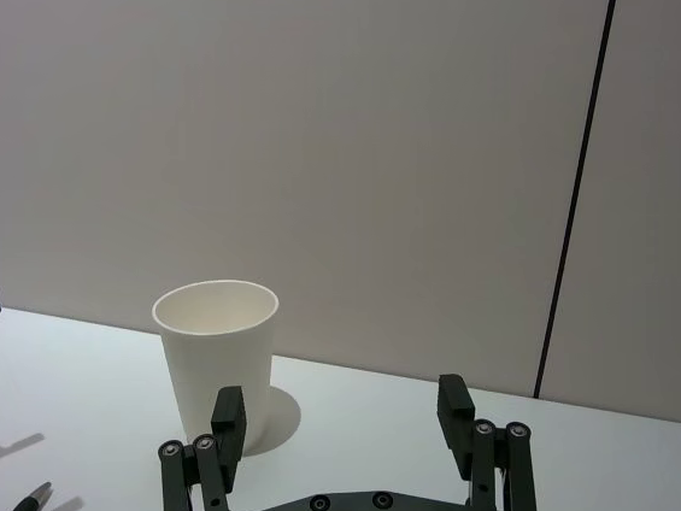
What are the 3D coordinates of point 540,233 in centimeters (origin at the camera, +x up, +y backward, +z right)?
(1.7, -36.9, 15.5)

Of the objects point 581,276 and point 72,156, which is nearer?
point 581,276

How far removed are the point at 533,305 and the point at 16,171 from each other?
0.53m

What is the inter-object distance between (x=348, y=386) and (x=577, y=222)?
234 millimetres

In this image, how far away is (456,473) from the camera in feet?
1.11

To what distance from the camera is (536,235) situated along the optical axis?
0.37m

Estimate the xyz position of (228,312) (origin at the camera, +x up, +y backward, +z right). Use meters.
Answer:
(-0.046, -0.380, -0.090)

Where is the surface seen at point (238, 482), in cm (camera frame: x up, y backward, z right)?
(-16.0, -33.0, -7.2)

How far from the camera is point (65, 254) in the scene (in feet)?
1.68

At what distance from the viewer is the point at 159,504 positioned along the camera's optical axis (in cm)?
31.3

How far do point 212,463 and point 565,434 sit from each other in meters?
0.34

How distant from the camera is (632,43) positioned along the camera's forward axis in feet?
1.03

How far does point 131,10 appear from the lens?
406 millimetres

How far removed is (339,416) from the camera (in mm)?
392

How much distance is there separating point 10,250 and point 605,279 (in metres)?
0.60

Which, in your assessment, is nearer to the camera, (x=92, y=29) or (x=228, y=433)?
(x=228, y=433)

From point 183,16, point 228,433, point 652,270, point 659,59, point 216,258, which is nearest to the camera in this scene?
point 228,433

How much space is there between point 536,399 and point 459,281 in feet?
0.41

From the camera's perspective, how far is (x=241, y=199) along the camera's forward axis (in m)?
0.43

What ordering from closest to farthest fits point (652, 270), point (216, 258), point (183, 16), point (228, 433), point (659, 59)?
point (228, 433)
point (659, 59)
point (652, 270)
point (183, 16)
point (216, 258)

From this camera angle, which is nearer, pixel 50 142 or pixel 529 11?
pixel 529 11

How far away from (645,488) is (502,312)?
153 millimetres

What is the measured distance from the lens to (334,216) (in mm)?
413
